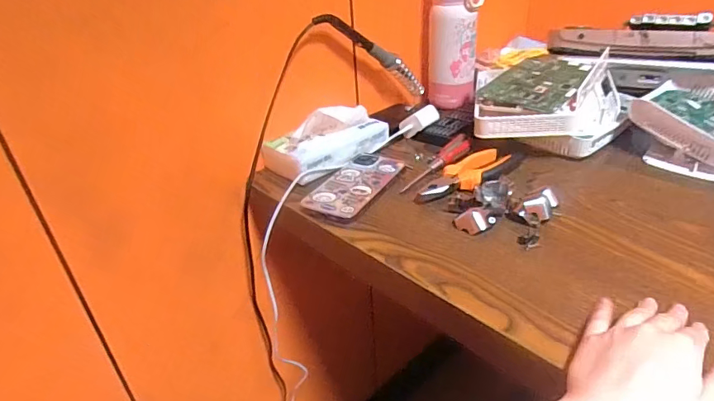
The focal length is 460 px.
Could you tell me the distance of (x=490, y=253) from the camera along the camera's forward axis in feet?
1.42

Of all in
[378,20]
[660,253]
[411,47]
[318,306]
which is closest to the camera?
[660,253]

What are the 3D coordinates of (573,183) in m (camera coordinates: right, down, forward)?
(0.246, -0.019, 0.525)

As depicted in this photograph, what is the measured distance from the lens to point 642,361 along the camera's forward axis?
0.919ft

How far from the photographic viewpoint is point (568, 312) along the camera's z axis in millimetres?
363

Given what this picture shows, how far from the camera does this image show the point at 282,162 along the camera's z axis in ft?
1.99

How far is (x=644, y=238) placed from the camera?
0.44 metres

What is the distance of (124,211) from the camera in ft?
1.62

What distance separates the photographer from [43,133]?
0.40 metres

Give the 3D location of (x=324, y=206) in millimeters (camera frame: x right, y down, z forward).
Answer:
(-35, 7, 496)

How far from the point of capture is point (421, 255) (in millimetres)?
439

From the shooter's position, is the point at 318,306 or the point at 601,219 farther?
the point at 318,306

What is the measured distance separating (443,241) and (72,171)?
36.0 cm

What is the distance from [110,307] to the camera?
1.698 ft

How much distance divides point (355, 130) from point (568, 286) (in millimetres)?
317

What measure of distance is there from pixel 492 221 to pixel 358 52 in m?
0.32

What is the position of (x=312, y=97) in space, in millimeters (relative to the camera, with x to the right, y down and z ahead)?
(-59, -136, 614)

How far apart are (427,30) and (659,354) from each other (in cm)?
55.3

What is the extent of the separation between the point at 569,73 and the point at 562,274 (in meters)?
0.32

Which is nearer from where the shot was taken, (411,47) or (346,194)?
(346,194)

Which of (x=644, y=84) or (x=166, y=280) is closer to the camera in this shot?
(x=166, y=280)

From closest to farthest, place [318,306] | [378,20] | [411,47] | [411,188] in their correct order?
[411,188]
[378,20]
[411,47]
[318,306]

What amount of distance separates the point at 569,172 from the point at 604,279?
0.612 ft
